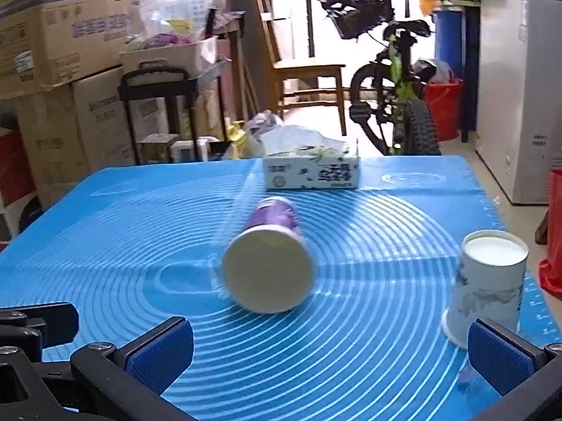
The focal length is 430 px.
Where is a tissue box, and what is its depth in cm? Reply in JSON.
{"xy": [295, 170], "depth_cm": 59.9}
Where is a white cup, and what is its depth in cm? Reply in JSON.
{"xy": [493, 258], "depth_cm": 30.0}
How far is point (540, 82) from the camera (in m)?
1.288
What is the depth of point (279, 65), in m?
2.007
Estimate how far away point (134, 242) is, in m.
0.502
